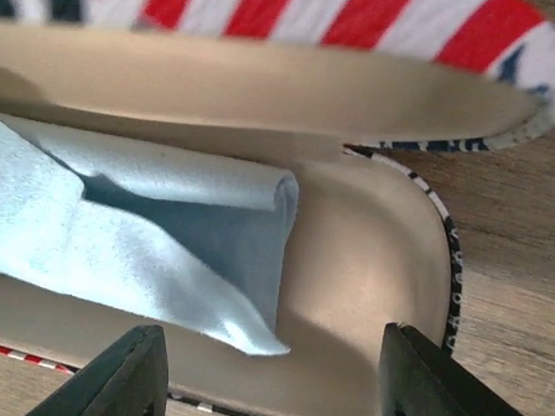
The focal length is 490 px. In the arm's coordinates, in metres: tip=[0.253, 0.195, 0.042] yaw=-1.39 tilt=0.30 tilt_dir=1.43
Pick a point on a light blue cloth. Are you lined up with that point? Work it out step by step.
Light blue cloth: at (166, 234)
Where the gripper would land: (297, 297)
Error right in the image ≈ -0.024 m
Error up in the image ≈ 0.021 m
Image right, in the arm's axes = (cos(yaw), sin(yaw)) = (cos(-1.39), sin(-1.39)) = (0.180, -0.984)
Image up, in the arm's axes = (-sin(yaw), cos(yaw)) = (0.984, 0.180)
Move = error right × image right + error up × image up = -0.024 × (0.180, -0.984) + 0.021 × (0.984, 0.180) = (0.016, 0.027) m
Goal = tip + move = (0.253, 0.195) + (0.016, 0.027) = (0.269, 0.222) m
Distance to move = √(0.016² + 0.027²) = 0.031 m
Lined up (within 0.02 m)? 0.031 ≥ 0.02, so no
